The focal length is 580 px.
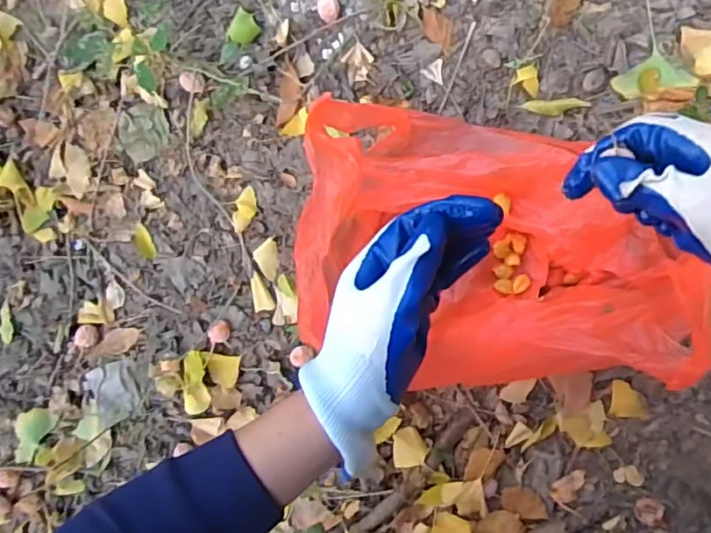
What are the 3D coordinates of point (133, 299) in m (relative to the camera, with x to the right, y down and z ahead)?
(-0.237, 0.035, 0.638)

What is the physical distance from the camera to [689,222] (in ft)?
0.943

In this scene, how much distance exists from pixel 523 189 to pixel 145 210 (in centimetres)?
38.8

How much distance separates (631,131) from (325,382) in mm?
231

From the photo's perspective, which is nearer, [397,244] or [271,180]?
[397,244]

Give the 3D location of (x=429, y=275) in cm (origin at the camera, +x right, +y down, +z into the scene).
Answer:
(4.4, 0.6, 34.5)

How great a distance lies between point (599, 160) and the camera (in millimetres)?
329

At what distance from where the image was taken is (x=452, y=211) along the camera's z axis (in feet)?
1.185

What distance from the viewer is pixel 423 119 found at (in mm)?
514

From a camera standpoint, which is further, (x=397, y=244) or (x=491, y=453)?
(x=491, y=453)

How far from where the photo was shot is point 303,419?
0.362m

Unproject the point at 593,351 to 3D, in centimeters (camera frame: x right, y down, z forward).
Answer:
(17.3, 6.2, 41.4)

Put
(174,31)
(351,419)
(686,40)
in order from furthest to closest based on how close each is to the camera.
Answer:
(174,31) > (686,40) > (351,419)

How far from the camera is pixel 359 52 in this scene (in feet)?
1.825

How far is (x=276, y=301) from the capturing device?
59.5 centimetres

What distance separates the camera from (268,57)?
0.569 metres

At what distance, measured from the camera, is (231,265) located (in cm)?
60.4

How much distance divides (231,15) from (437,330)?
1.193ft

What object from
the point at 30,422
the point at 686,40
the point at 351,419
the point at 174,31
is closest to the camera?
the point at 351,419

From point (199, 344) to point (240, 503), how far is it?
10.60 inches

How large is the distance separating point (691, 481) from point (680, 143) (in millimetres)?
368

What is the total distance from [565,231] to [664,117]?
0.488 feet

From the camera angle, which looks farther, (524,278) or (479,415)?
(479,415)
